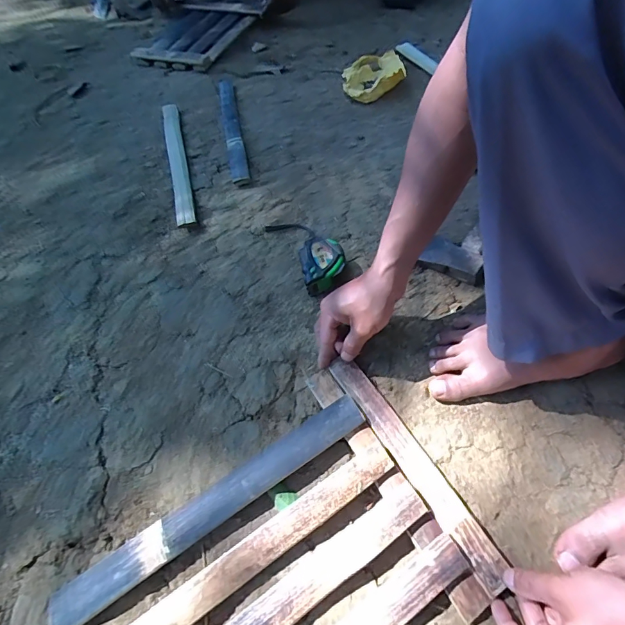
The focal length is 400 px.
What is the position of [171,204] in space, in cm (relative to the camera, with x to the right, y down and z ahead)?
(-24.6, -19.3, 71.6)

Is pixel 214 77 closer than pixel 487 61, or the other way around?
pixel 487 61

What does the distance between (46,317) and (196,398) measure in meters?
0.273

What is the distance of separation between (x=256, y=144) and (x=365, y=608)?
733 millimetres

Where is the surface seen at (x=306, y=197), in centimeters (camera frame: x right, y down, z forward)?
(-0.8, -20.3, 69.6)

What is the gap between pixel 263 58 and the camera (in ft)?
3.200

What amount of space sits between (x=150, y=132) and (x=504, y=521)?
0.895 metres

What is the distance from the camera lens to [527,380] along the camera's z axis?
0.467 meters

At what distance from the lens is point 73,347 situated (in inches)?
23.17

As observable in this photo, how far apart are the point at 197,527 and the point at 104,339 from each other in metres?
0.290

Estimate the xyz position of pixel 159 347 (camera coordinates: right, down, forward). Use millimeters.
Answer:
(-208, 45, 577)

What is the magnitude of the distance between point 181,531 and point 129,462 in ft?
0.359

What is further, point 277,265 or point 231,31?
point 231,31

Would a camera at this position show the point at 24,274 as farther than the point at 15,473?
Yes

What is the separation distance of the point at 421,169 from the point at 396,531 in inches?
14.47

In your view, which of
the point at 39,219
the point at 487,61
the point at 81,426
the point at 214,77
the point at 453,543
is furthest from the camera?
the point at 214,77

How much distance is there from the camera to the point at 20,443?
53.1cm

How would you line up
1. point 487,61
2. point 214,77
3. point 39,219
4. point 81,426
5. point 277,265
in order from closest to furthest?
point 487,61 < point 81,426 < point 277,265 < point 39,219 < point 214,77

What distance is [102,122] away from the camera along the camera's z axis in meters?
0.868

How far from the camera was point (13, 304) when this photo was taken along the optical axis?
632mm

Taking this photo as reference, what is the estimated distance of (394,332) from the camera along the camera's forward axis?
54.6 cm

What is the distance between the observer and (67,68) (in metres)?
1.037

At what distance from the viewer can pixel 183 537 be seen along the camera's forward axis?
0.440 meters
